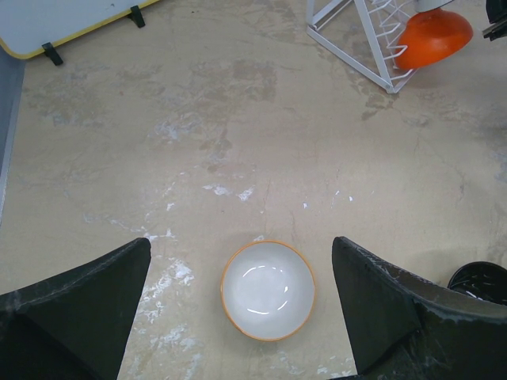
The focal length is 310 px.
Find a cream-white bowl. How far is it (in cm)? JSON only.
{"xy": [268, 281], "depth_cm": 39.5}
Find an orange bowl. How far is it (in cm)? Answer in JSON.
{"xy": [436, 33], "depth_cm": 45.4}
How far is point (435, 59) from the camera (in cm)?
47.1
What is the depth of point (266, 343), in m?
0.385
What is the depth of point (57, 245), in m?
0.397
